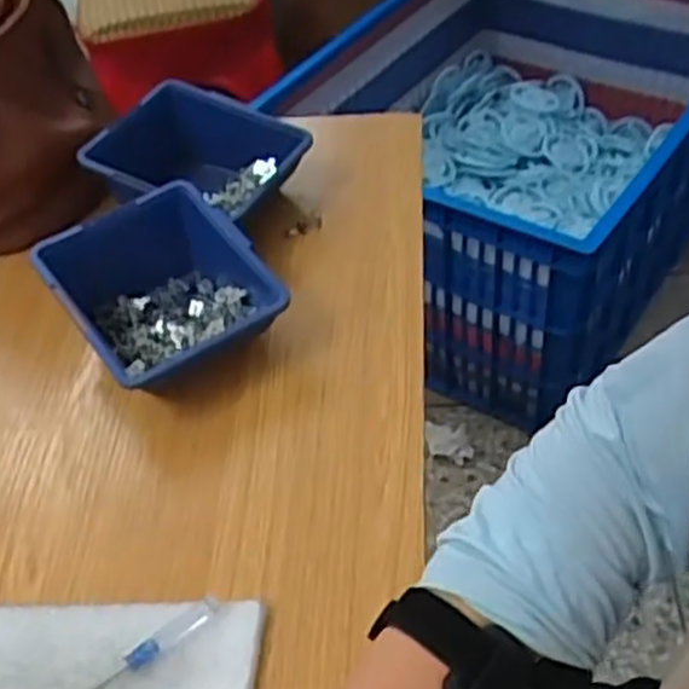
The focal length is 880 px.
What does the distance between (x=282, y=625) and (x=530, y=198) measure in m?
1.187

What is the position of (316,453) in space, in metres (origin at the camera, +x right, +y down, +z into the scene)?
(-0.017, 0.067, 0.536)

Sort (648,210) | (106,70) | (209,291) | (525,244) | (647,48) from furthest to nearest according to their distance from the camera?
(647,48)
(106,70)
(648,210)
(525,244)
(209,291)

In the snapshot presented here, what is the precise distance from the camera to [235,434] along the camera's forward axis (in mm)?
556

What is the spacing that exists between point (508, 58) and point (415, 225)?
1153 mm

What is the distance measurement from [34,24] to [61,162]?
114mm

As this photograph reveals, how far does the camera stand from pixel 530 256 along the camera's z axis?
114.6cm

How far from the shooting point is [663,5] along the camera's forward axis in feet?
4.997

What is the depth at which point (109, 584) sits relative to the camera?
19.05 inches

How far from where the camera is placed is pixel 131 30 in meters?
1.352

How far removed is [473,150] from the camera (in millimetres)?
1617

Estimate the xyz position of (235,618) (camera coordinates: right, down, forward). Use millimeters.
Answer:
(-57, 143, 453)

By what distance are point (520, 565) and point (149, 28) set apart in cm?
121.0

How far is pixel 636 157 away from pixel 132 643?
1.365 metres

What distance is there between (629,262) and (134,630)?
101.8 centimetres

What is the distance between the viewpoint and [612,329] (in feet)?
4.431

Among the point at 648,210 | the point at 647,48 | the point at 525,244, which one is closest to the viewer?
the point at 525,244

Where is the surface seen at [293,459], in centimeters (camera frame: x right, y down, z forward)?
(-3.1, 7.0, 53.4)

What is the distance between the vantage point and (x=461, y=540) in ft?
1.207

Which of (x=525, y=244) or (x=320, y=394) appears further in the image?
(x=525, y=244)

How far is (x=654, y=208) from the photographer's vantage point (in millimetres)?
1291

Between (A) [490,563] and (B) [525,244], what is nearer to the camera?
(A) [490,563]

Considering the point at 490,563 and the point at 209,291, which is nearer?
the point at 490,563
